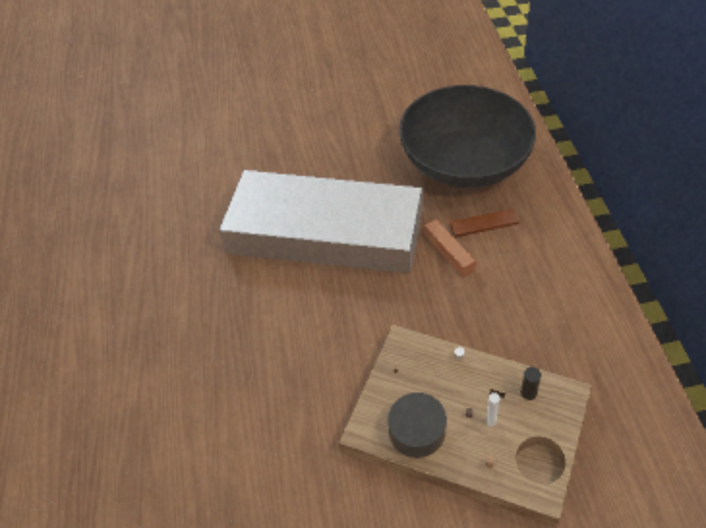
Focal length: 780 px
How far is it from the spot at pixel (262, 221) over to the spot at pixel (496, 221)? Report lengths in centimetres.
25.2 cm.
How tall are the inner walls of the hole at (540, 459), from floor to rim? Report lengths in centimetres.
1.7 cm.
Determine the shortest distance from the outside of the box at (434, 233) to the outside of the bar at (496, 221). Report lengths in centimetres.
1.0 cm.
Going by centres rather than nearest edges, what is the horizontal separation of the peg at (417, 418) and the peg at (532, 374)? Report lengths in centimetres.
10.6 cm.
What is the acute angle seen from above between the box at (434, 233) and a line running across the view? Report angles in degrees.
58°.
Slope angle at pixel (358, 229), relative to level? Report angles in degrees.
0°.
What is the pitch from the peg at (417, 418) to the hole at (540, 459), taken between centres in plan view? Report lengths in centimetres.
10.8 cm.
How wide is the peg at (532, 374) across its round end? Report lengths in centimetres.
1.5 cm.
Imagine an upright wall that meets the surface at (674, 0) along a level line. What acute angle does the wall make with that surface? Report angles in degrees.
0°.
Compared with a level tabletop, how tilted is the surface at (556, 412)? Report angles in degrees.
0°.
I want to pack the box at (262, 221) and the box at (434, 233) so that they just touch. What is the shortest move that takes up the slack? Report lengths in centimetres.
0.7 cm.
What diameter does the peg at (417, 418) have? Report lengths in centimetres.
5.0 cm.
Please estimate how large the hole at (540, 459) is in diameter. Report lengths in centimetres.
4.2 cm.
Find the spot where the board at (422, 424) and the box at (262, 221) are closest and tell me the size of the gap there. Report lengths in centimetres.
7.6 cm.
